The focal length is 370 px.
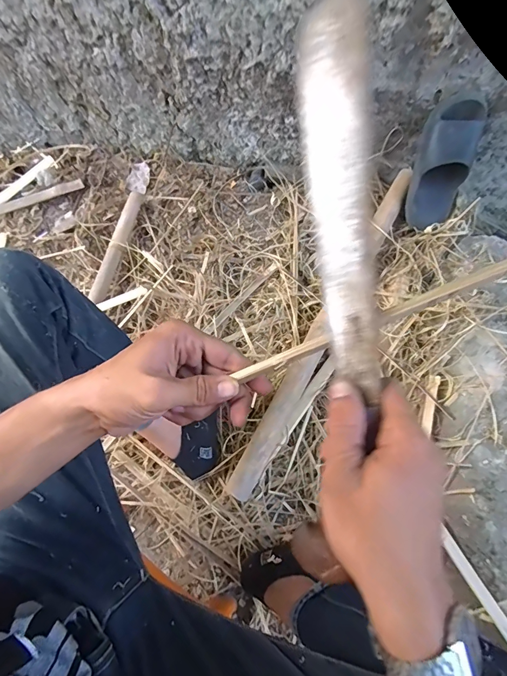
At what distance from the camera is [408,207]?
0.907 meters

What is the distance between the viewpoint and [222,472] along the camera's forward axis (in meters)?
0.774

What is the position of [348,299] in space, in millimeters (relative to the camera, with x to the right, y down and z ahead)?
(65, -26, 255)

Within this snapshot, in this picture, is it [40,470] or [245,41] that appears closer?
[40,470]

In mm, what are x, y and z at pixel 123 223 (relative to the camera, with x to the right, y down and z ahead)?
(-321, -284, 922)

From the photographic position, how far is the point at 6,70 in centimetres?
86.7

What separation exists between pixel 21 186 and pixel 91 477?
89.4 cm

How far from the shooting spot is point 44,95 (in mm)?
911

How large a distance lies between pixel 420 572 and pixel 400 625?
3.0 centimetres

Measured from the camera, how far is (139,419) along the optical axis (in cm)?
26.9

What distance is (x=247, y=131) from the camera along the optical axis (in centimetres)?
92.4

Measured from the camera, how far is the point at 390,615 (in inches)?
8.26

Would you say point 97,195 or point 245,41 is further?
point 97,195

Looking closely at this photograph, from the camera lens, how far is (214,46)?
0.759m

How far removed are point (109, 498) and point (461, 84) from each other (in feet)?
3.373

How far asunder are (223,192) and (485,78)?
0.615 metres

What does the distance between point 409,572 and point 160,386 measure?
187 mm

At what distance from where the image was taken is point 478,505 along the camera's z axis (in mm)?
659

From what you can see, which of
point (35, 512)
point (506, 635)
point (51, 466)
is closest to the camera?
point (51, 466)

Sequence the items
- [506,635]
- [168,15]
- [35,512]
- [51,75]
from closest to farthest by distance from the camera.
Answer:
[35,512]
[506,635]
[168,15]
[51,75]

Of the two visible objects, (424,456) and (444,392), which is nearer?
(424,456)

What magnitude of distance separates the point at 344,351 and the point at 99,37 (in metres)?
0.901

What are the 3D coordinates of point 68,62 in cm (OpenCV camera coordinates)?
(-41.0, -61.0, 82.6)
